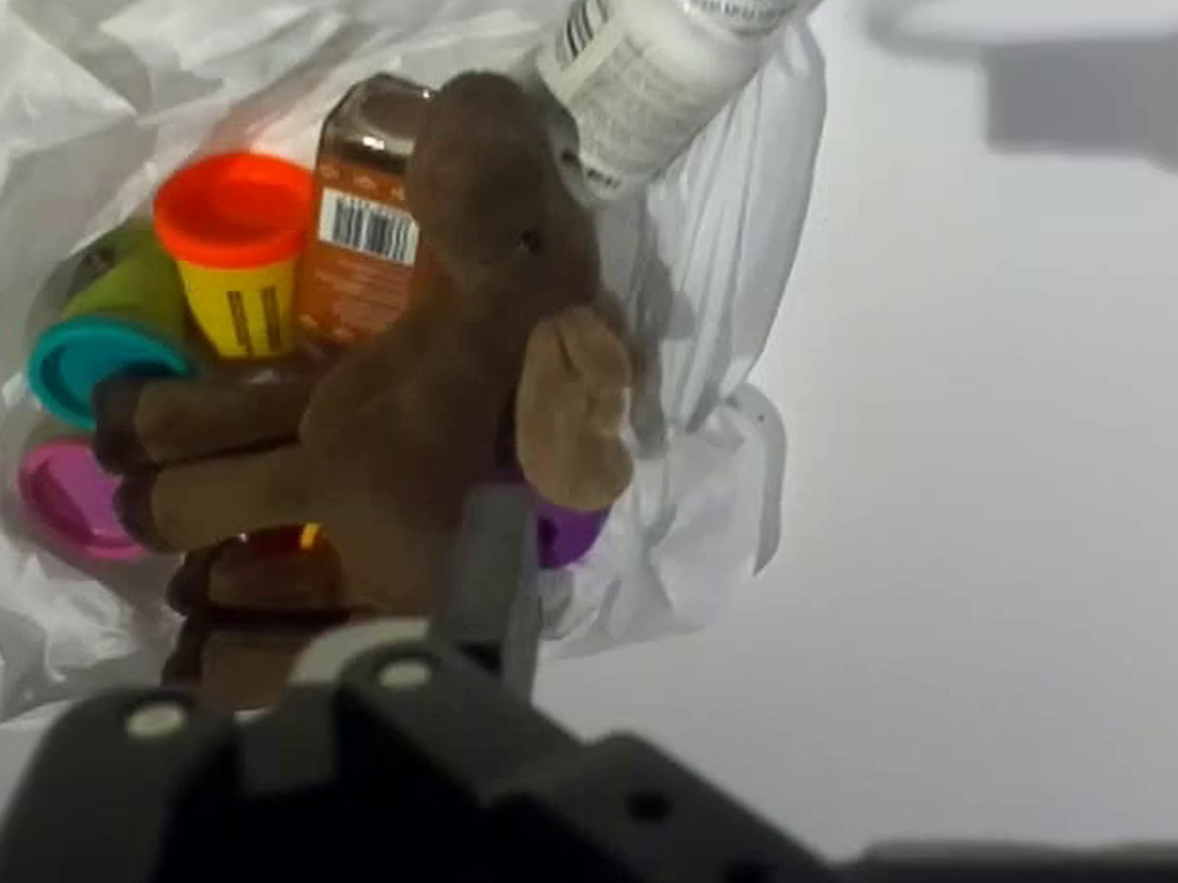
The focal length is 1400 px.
<question>Suppose the robot picks up the jar, then the bottle at pixel [665, 50]. Which way does its hand move between the picks, left or right?
A: left
B: right</question>
<answer>B</answer>
<question>In image terms, which way, left or right, should the gripper shift to go from the jar over to the bottle at pixel [665, 50]?
A: right
B: left</question>
<answer>A</answer>
